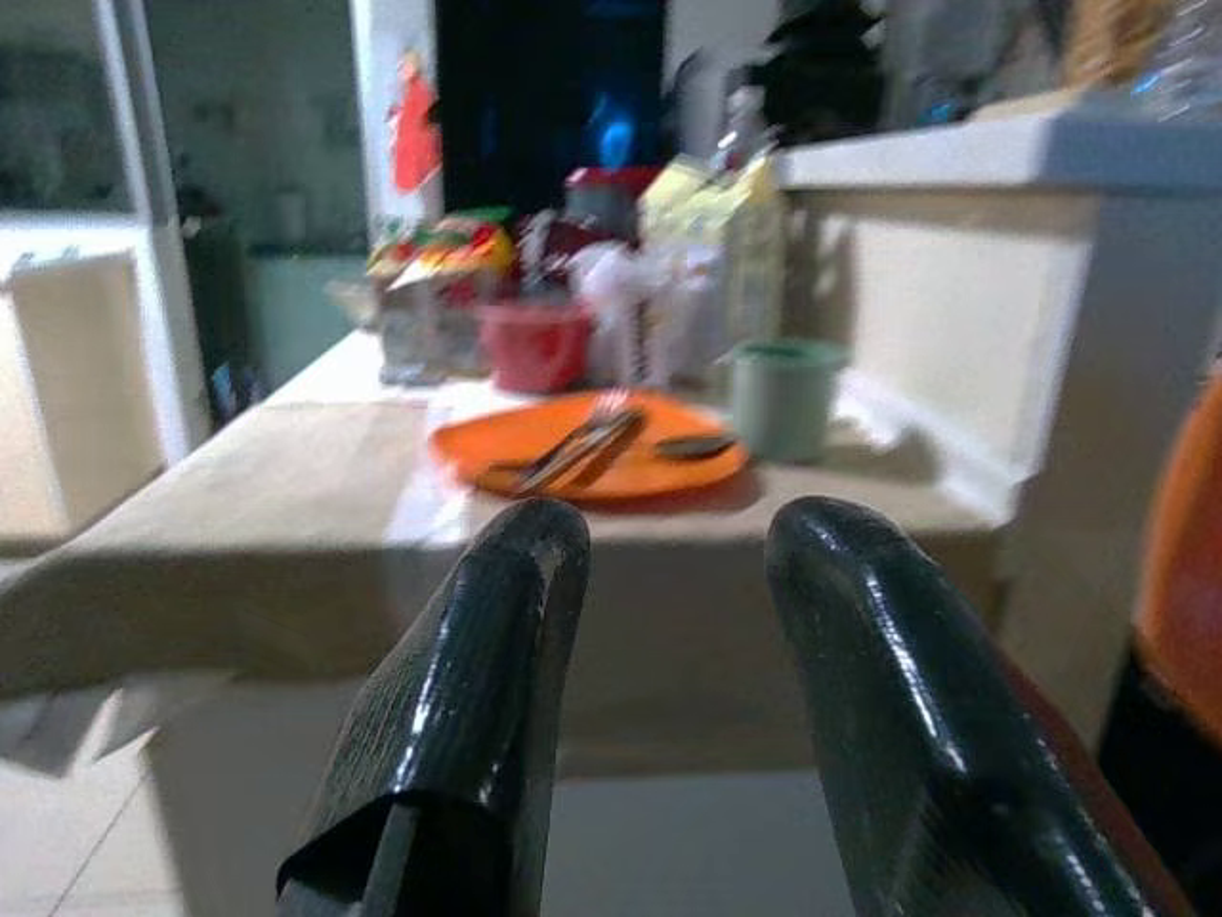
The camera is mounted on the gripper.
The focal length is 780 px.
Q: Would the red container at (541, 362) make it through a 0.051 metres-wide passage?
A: no
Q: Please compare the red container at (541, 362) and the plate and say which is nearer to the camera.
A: the plate
